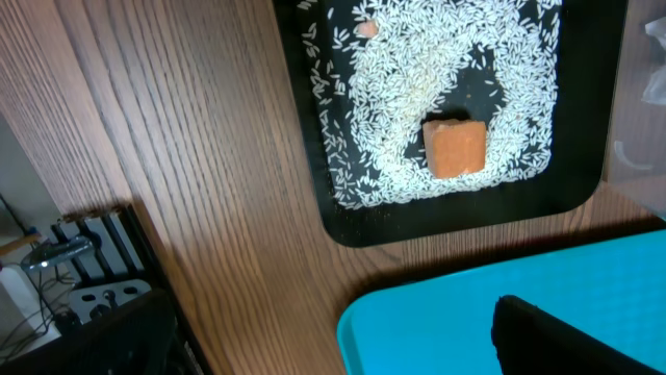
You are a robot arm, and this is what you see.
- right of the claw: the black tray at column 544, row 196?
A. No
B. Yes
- B. Yes
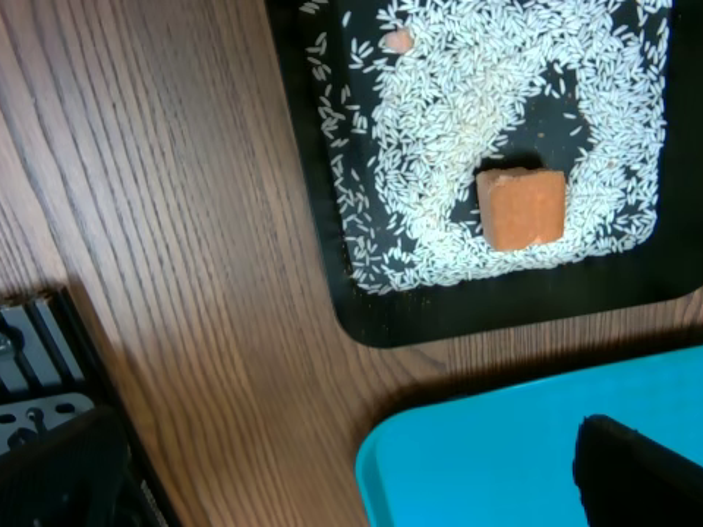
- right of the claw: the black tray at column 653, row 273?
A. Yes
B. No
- A. Yes
